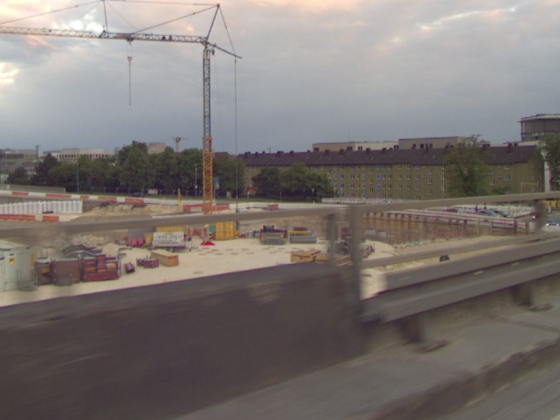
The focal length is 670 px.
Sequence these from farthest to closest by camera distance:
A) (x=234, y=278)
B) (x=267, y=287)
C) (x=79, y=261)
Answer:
1. (x=79, y=261)
2. (x=234, y=278)
3. (x=267, y=287)

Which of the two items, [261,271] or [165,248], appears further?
[165,248]

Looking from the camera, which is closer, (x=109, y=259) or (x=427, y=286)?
(x=427, y=286)

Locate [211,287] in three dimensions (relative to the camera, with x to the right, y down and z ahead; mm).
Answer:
(-5024, 5375, 48637)

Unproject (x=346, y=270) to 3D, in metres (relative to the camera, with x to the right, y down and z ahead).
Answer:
(5.24, 4.69, 56.97)

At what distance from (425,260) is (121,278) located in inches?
1365

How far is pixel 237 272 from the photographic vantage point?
59415mm

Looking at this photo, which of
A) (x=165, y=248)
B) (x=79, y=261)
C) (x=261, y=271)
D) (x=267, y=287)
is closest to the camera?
(x=267, y=287)

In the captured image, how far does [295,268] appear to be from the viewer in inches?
2278

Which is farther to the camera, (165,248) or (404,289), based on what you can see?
(165,248)

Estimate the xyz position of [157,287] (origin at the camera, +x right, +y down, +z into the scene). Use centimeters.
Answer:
(-915, 557, 4990)

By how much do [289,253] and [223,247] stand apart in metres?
8.63

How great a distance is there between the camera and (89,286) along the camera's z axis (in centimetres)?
5752

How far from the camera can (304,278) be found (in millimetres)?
54221

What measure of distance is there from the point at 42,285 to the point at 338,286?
2549 centimetres

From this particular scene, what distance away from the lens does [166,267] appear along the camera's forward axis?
209ft

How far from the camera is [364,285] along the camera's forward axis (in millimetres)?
56811

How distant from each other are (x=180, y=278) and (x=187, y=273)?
94.1 inches

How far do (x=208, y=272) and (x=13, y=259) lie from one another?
16899 mm

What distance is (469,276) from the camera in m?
63.9

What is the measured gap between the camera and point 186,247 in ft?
239

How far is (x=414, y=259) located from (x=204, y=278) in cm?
2814

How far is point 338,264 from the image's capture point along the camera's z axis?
62.2m
